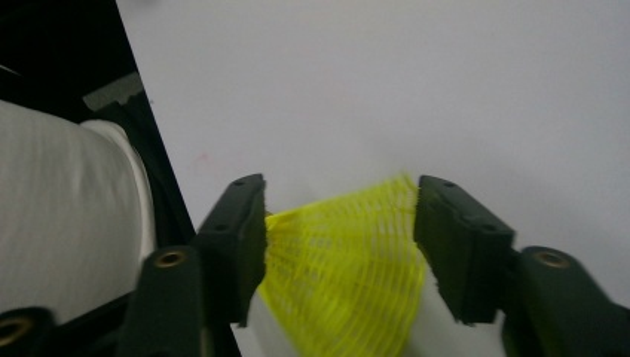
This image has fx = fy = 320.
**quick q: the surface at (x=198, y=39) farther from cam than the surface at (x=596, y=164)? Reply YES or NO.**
YES

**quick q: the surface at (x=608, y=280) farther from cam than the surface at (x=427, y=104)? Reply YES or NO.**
NO

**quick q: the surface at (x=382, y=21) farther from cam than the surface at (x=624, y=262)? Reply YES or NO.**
YES

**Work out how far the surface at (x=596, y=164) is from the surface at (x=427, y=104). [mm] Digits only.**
70

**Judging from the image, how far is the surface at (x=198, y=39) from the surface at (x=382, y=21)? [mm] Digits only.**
133

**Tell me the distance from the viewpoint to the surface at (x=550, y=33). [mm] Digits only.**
162

